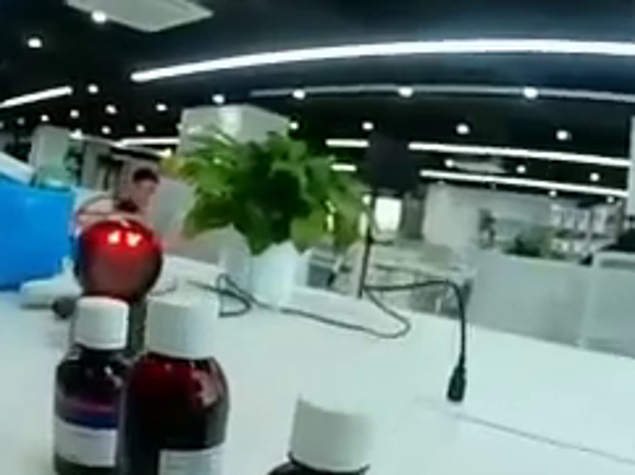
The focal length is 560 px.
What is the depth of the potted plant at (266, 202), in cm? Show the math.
Actual size ≈ 26.6 cm
Edges: (207, 139), (309, 248)
Apparent size = √((309 - 207)² + (248 - 139)²) = 149 px
Depth = focal length · actual size / apparent size = 560 · 26.6 / 149 = 100.0 cm
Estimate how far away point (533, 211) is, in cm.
484.6
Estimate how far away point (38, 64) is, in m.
5.183
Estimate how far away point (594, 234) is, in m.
4.677
